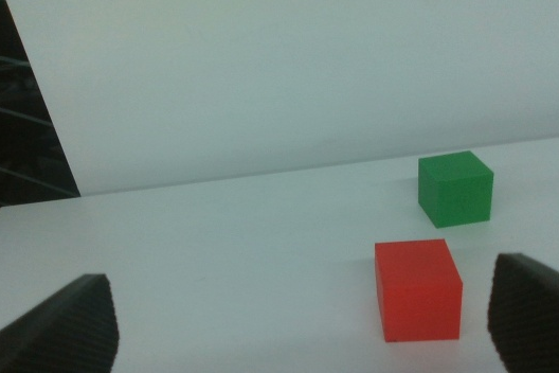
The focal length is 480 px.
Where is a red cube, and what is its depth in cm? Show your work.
Location: (418, 290)
Edge pixels: (416, 241), (422, 340)
Apparent size = sqrt((422 - 416)^2 + (340 - 241)^2) = 99 px
Actual size ≈ 6.7 cm
Distance from the camera = focal length * actual size / apparent size = 480 * 6.7 / 99 = 32.5 cm
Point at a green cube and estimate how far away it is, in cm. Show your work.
Location: (455, 188)
Edge pixels: (418, 194), (493, 184)
Apparent size = sqrt((493 - 418)^2 + (194 - 184)^2) = 76 px
Actual size ≈ 7.0 cm
Distance from the camera = focal length * actual size / apparent size = 480 * 7.0 / 76 = 44.2 cm
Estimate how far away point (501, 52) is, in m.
0.565
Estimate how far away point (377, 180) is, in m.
0.535
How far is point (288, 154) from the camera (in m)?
0.621
